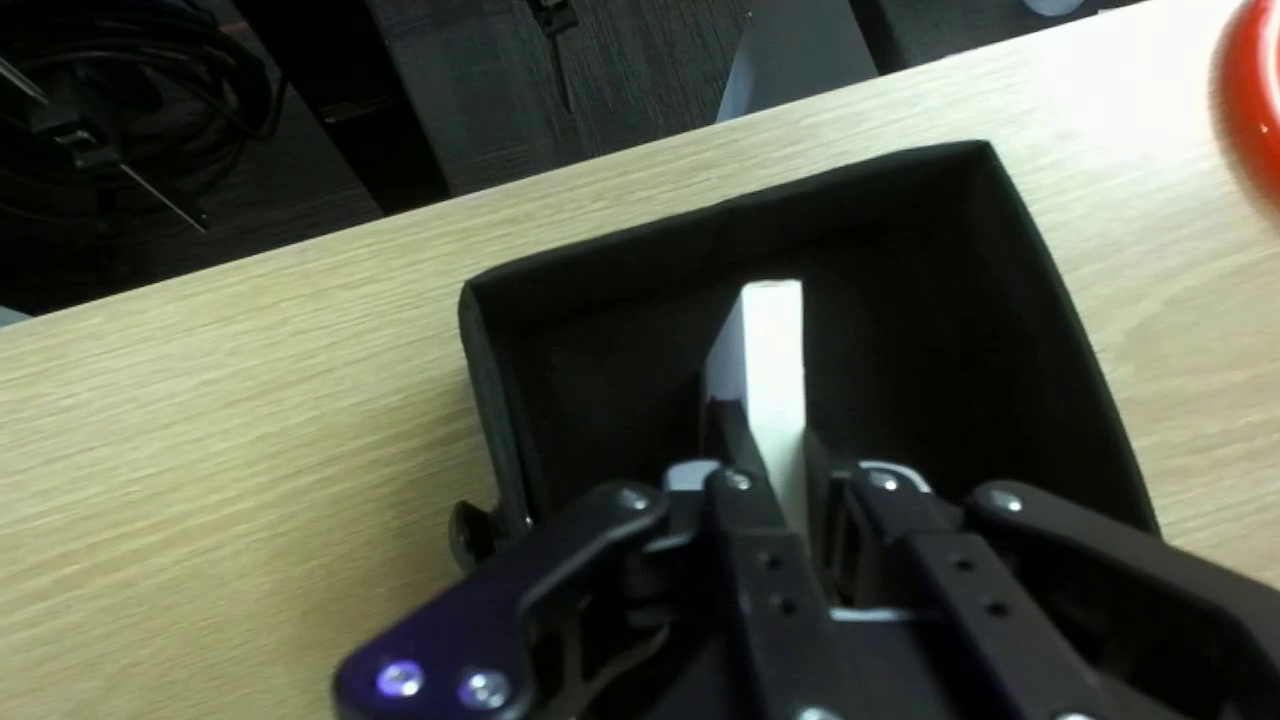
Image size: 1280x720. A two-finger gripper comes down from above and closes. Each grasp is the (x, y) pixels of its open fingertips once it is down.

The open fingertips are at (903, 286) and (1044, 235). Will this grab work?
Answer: Yes

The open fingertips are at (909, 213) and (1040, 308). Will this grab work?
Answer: No

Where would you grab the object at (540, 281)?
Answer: [[769, 176], [772, 276]]

